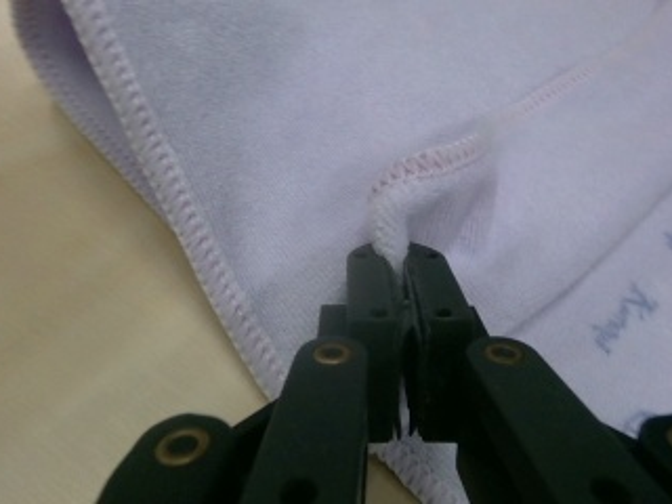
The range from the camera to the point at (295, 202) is 12.1 centimeters.
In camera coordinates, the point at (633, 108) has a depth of 19.4 centimeters.
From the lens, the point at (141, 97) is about 10.1 centimeters away.
